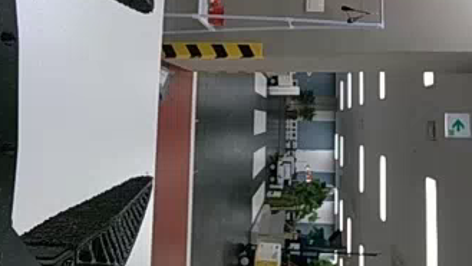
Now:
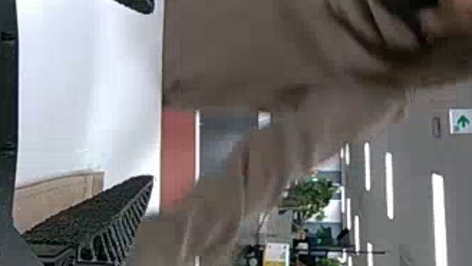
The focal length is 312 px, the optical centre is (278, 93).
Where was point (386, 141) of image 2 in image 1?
[380, 143]
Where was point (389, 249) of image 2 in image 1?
[381, 251]
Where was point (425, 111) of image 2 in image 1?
[420, 115]
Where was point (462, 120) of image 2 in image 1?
[457, 124]
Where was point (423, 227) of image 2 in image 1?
[415, 230]
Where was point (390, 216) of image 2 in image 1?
[383, 218]
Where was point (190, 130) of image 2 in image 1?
[185, 130]
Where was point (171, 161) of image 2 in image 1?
[165, 157]
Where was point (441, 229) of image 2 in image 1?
[433, 232]
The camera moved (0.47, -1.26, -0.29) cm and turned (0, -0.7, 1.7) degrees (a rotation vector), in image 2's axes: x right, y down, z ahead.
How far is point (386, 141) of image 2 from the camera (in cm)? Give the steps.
In image 1: (380, 143)
Lens distortion: small
Without the rotation = (380, 143) rotated by (0, 0.7, -1.7) degrees = (386, 140)
Parallax in y = 140 - 141 = -1 px, too small to triangulate
Depth ≈ 641.8 cm
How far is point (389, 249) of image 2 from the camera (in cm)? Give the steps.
In image 1: (381, 251)
Lens distortion: small
Without the rotation = (381, 251) rotated by (0, 0.7, -1.7) degrees = (390, 248)
Parallax in x = 390 - 389 = 1 px, too small to triangulate
Depth ≈ 626.8 cm
